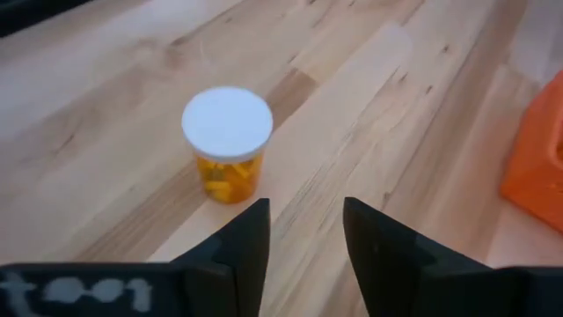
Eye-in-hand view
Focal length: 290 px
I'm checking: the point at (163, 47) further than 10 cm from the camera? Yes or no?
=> yes
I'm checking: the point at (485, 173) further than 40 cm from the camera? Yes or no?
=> no
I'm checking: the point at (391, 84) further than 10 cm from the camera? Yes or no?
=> yes
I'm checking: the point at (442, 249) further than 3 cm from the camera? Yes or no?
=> yes
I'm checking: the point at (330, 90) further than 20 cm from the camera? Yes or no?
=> yes
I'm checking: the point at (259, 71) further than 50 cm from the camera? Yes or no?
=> no
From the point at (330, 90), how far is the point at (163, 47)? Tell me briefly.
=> Approximately 15.1 cm.
